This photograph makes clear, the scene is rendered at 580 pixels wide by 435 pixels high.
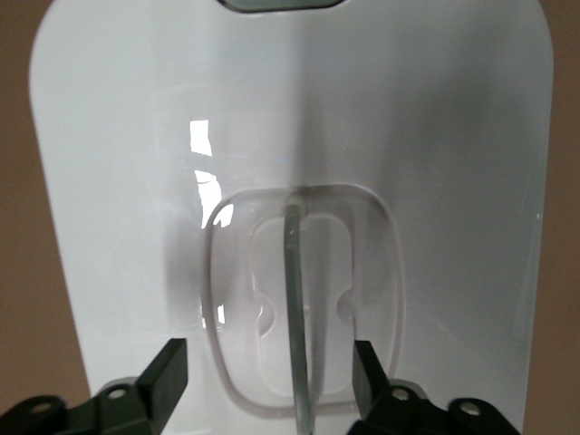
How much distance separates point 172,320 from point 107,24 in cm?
15.3

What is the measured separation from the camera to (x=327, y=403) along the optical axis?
8.29 inches

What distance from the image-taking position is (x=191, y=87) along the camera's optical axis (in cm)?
16.9

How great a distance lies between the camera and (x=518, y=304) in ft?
0.672

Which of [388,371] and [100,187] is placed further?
[388,371]

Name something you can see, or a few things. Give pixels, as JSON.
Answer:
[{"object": "clear recessed handle", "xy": [294, 299]}]

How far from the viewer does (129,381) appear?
0.121 m

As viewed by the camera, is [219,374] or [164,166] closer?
[164,166]

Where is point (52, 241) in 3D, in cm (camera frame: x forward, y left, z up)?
(18.5, 12.8, -1.1)

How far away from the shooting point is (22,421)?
9.5 cm

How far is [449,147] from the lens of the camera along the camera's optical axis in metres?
0.181

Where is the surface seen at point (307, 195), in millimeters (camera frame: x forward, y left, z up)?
(183, -8, 14)

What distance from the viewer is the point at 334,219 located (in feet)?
0.611

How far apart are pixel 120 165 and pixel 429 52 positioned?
163 millimetres

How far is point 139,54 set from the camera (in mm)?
166

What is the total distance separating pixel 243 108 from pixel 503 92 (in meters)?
0.131

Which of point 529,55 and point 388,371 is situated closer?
point 529,55
